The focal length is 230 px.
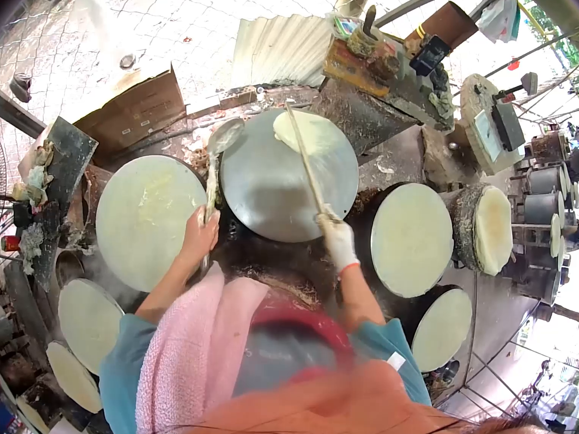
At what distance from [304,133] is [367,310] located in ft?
1.57

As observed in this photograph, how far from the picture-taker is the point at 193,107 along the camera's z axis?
1.26 meters

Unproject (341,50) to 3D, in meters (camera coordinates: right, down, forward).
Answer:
(0.147, -0.491, 0.544)

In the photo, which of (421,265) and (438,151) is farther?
(438,151)

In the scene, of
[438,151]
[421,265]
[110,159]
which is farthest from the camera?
[438,151]

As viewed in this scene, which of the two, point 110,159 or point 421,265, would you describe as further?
point 110,159

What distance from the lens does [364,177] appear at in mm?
1469

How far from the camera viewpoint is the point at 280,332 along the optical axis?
0.27 metres

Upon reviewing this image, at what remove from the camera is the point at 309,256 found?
1410 millimetres

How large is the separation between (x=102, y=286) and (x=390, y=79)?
1.06 metres

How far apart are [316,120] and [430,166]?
4.077 ft

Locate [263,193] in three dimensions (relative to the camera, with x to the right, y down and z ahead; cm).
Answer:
(-6.8, -6.3, 61.1)

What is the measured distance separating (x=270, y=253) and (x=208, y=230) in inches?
37.48

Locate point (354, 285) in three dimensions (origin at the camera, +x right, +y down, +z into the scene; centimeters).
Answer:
(14.4, 15.2, 48.8)

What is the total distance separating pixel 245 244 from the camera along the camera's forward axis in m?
1.32

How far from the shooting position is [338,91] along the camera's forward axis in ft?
2.34

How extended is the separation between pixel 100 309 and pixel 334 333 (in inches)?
27.08

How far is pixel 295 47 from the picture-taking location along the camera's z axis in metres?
0.83

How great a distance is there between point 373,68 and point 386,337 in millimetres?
680

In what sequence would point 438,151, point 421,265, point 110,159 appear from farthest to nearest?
point 438,151
point 110,159
point 421,265

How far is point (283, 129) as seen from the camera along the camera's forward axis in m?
0.62

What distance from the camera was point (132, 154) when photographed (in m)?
1.22
